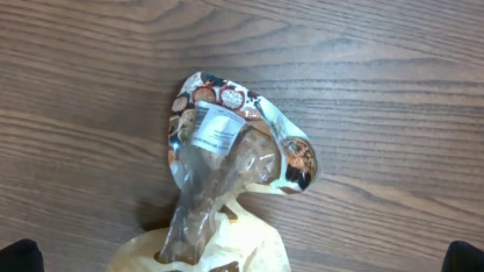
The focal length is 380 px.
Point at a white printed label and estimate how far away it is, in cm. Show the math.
Position in the image: (217, 127)
Endpoints: (207, 149), (223, 107)
Apparent span = sqrt((223 - 207)^2 + (149 - 107)^2) = 45 px
Real span ≈ 3.5 cm
Distance from the camera = focal length * real span / apparent span = 380 * 3.5 / 45 = 29.6 cm
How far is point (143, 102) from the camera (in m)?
0.328
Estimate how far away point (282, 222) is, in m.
0.338
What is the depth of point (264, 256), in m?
0.305
